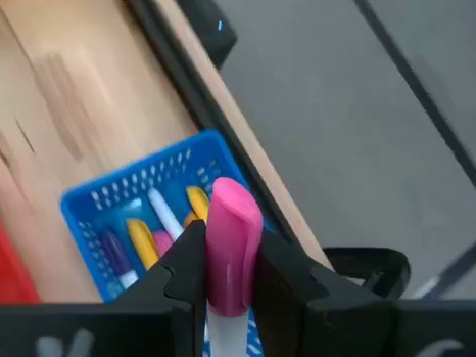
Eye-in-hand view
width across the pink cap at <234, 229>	1.3 cm.
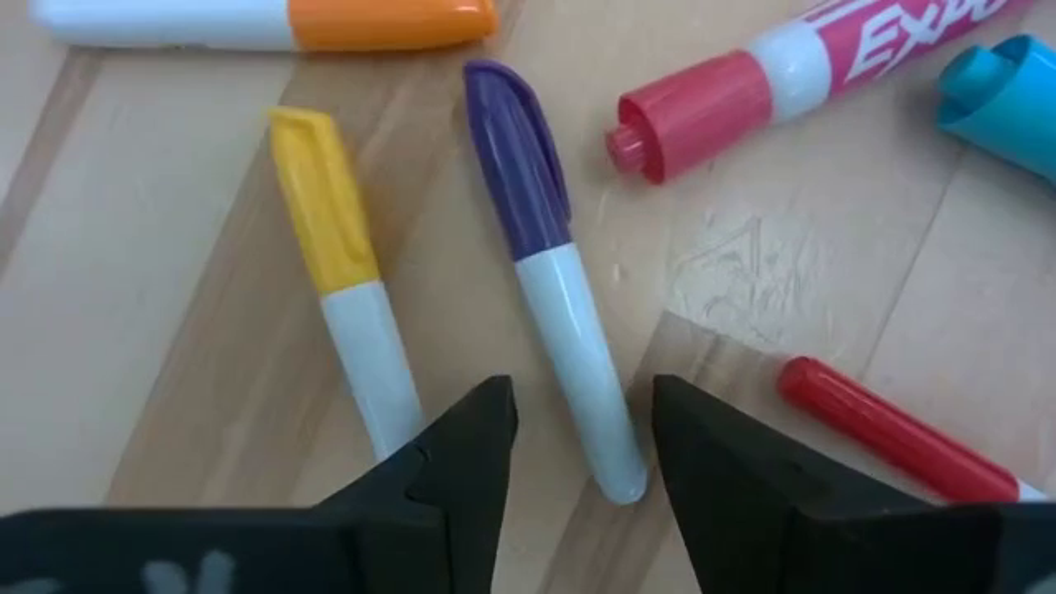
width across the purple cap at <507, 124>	1.3 cm.
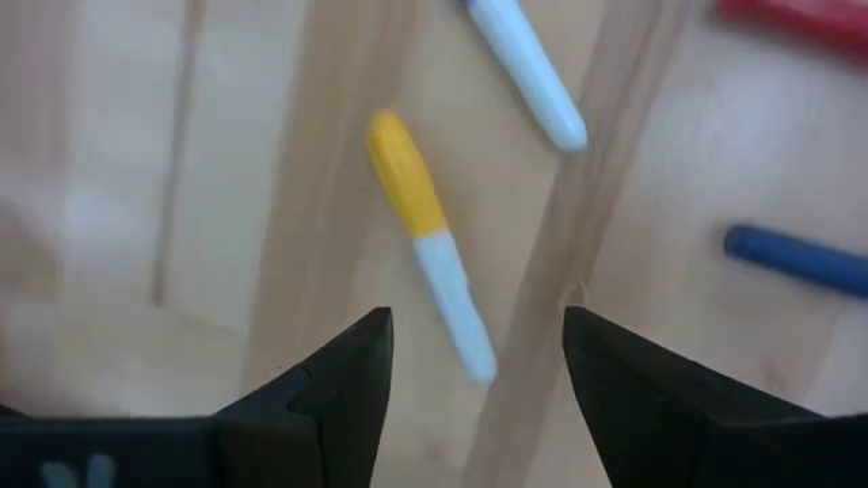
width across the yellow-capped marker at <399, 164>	1.2 cm.
